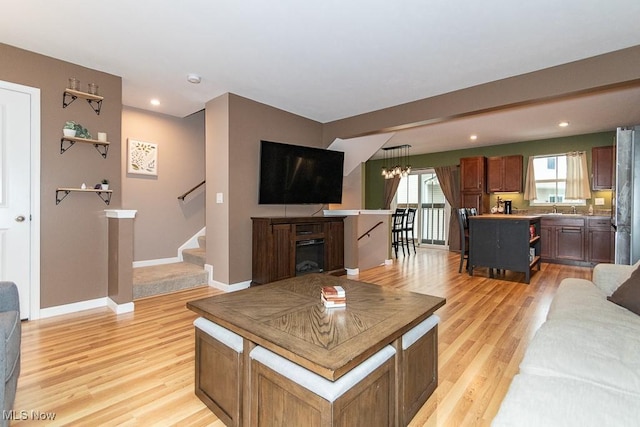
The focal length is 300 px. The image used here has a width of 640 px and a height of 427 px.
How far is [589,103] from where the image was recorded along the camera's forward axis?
421 cm

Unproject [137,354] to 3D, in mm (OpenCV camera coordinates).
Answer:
(-1336, 1033, 2209)

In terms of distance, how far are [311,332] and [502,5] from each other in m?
2.56

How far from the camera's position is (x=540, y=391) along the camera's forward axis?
1006mm

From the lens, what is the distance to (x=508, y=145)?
6.79 m

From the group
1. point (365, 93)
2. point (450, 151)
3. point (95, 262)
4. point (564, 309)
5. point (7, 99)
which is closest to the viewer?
point (564, 309)

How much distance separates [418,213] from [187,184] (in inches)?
235

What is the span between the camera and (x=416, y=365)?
157cm

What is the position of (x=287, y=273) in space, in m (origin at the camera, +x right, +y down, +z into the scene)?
(-0.42, 0.78, 3.90)

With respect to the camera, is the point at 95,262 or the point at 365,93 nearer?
the point at 95,262

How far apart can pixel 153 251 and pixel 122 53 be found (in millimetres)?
2818

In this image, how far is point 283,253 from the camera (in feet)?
12.7

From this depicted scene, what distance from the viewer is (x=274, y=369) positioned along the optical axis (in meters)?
1.22

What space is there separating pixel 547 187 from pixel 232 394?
740 cm

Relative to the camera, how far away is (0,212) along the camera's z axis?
269 centimetres

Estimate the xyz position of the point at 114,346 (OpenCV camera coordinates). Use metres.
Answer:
(-1.59, 1.03, 2.33)

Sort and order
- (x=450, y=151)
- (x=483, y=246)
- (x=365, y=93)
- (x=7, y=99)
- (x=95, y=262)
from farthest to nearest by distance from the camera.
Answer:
(x=450, y=151), (x=483, y=246), (x=365, y=93), (x=95, y=262), (x=7, y=99)

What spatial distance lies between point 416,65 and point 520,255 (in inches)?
122

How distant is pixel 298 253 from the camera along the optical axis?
13.5 ft

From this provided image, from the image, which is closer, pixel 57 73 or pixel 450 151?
pixel 57 73

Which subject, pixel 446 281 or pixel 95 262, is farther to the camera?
pixel 446 281

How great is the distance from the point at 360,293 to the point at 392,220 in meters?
5.01

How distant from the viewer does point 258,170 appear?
13.8ft
